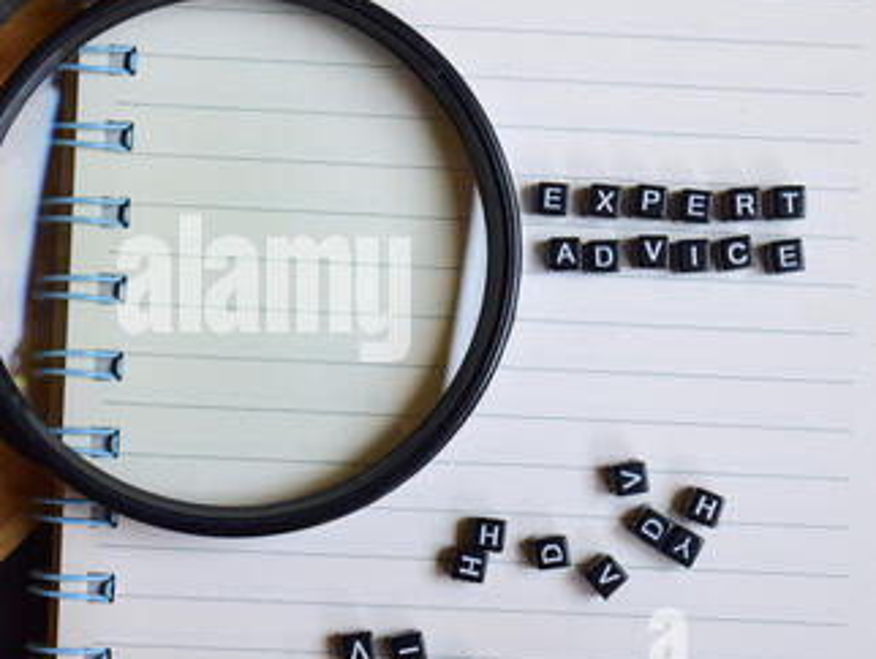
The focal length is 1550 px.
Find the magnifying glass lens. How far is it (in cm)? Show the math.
Pixel: (229, 254)
Opposite edges: (159, 494), (306, 9)
Size in the image = √((306 − 159)² + (494 − 9)²) = 507 px
Real size ≈ 8.2 cm
Distance = focal length × real size / size in the image = 1550 × 8.2 / 507 = 25.1 cm
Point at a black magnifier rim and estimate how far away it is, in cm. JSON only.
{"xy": [395, 458], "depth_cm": 24.5}
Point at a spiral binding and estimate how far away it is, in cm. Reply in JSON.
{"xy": [88, 292], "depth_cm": 25.3}
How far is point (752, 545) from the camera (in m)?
0.265
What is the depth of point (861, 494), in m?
0.266
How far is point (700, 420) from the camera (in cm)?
26.4
